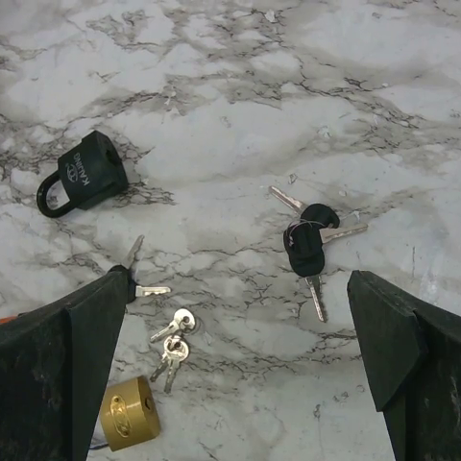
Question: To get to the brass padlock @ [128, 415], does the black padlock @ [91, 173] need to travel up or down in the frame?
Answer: Down.

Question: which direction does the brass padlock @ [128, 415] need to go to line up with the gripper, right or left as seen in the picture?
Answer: Right.

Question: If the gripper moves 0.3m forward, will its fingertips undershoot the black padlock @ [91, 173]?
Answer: No.

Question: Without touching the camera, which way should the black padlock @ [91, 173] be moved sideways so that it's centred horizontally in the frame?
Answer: Right.

